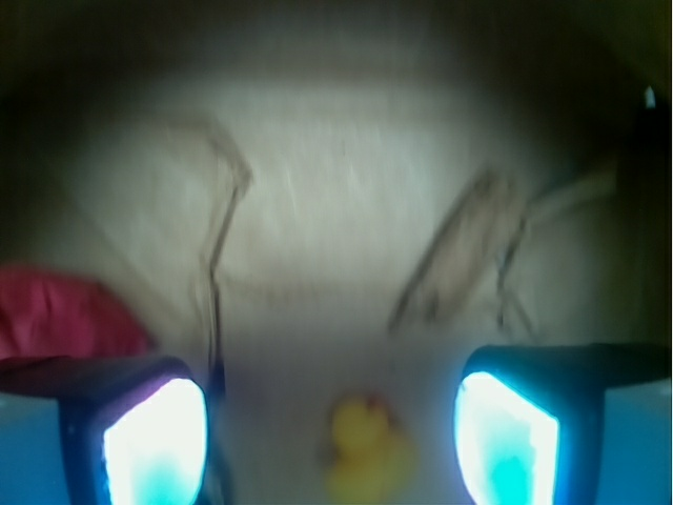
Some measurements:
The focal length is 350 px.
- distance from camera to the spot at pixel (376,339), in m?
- 0.125 metres
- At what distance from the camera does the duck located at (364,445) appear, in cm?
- 12.5 centimetres
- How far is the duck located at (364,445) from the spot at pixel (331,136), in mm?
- 112 millimetres
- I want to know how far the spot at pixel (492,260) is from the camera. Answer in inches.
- 4.6 inches
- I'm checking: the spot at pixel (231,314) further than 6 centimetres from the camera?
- yes
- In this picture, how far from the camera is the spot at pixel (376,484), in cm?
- 12.5 centimetres
